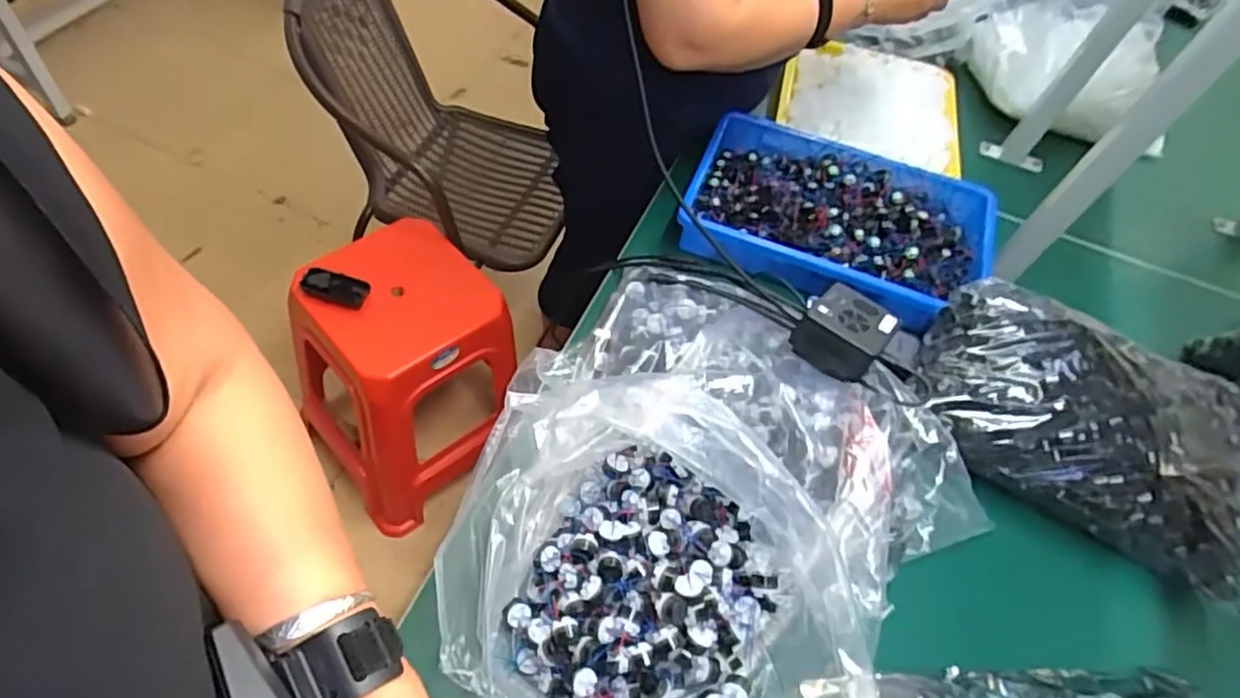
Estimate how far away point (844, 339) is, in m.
0.632
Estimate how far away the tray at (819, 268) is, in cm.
84.9
